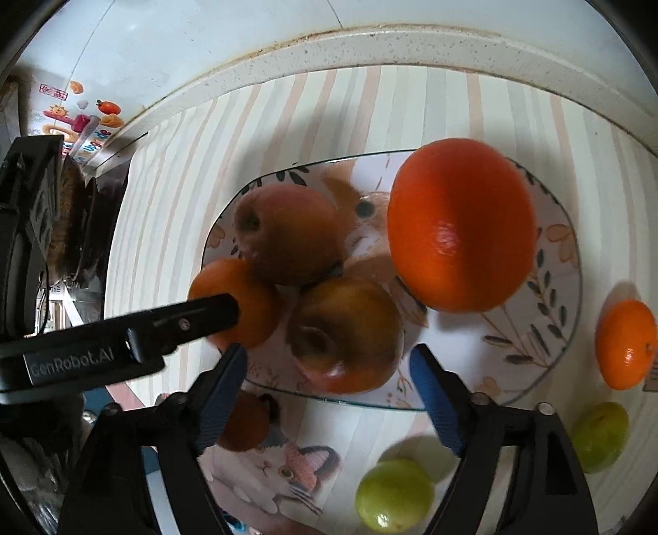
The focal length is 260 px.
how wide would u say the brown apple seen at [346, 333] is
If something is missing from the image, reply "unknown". 0.057 m
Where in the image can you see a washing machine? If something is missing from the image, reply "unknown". unknown
